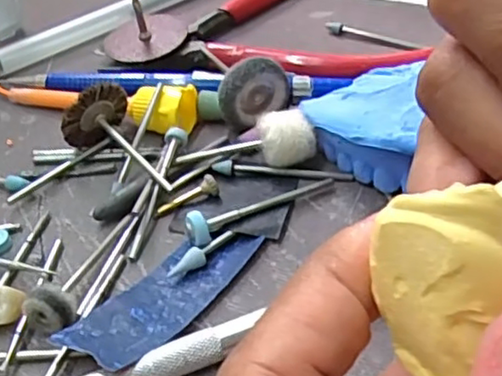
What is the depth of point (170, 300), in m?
0.163
